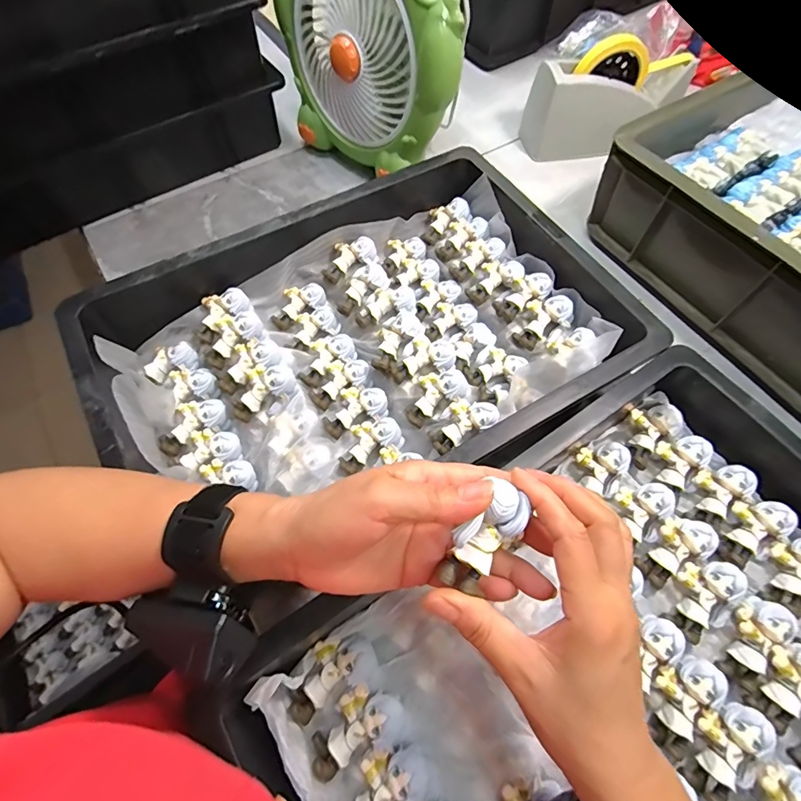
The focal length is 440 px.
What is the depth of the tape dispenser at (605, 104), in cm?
59.0
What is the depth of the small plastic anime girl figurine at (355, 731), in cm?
28.5
